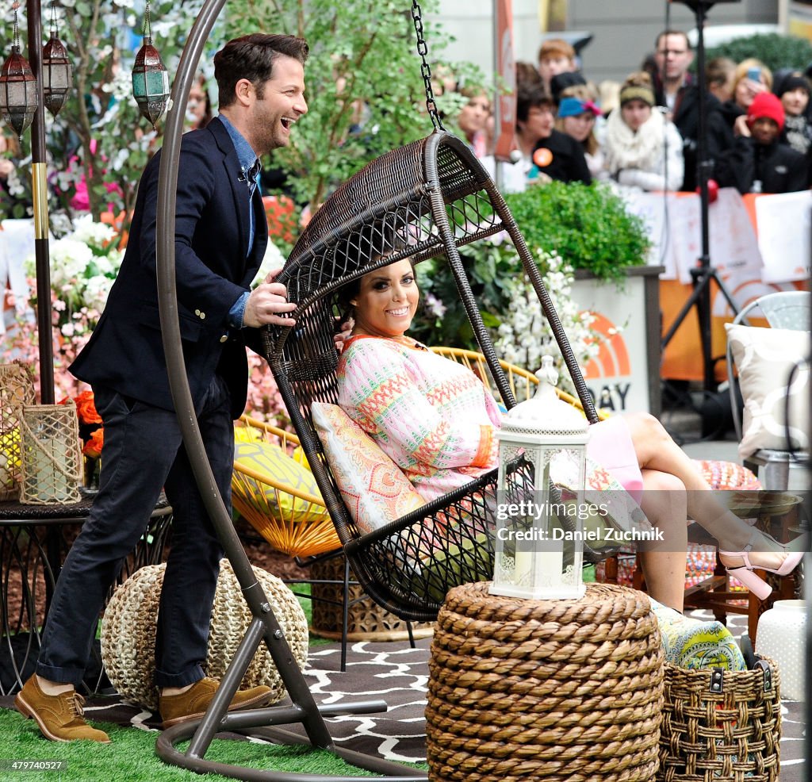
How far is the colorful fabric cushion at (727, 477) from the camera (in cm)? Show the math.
Edge pixels: (694, 459), (761, 487)
Physical size ≈ 23.7 cm
Size in pixels = √((761 − 694)² + (487 − 459)²) = 73 px
Focal length ≈ 2690 px
Depth = focal length × physical size / size in pixels = 2690 × 23.7 / 73 = 873.3 cm
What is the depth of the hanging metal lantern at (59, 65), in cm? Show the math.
Edge pixels: (52, 0), (57, 114)
Physical size ≈ 33.9 cm
Size in pixels = √((57 − 52)² + (114 − 0)²) = 114 px
Depth = focal length × physical size / size in pixels = 2690 × 33.9 / 114 = 799.9 cm
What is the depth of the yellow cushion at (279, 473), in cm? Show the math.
Edge pixels: (234, 457), (328, 516)
Physical size ≈ 32.7 cm
Size in pixels = √((328 − 234)² + (516 − 457)²) = 111 px
Depth = focal length × physical size / size in pixels = 2690 × 32.7 / 111 = 792.5 cm
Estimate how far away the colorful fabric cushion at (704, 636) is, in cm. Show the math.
Edge pixels: (650, 599), (745, 670)
Physical size ≈ 24.0 cm
Size in pixels = √((745 − 650)² + (670 − 599)²) = 119 px
Depth = focal length × physical size / size in pixels = 2690 × 24.0 / 119 = 542.5 cm
